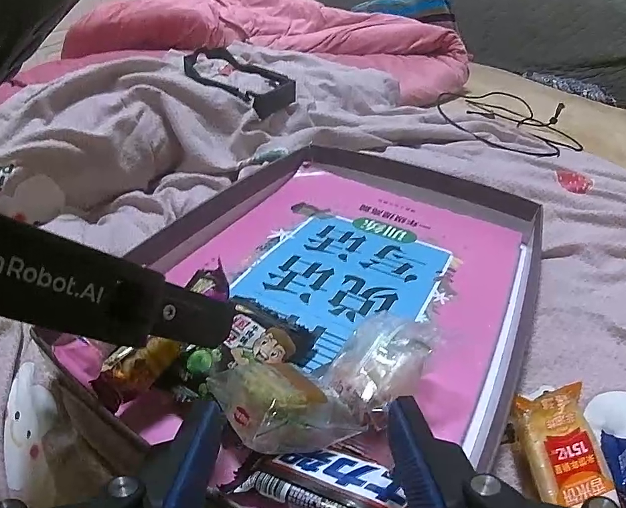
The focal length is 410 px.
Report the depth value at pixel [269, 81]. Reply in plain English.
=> I'd say 52.7 cm.
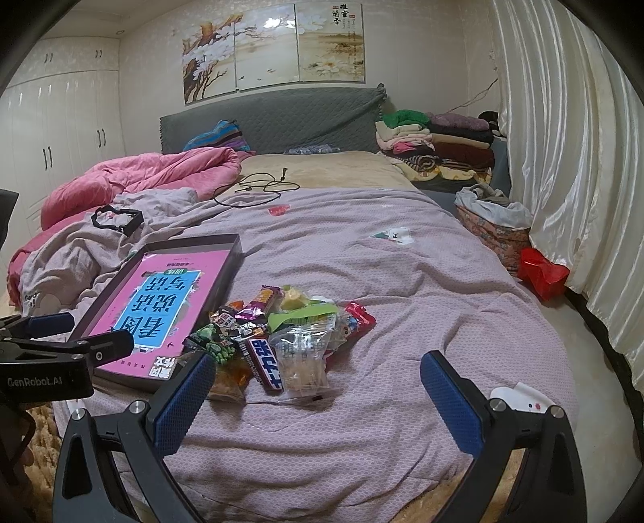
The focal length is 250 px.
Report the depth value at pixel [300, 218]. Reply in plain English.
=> I'd say 51.3 cm.
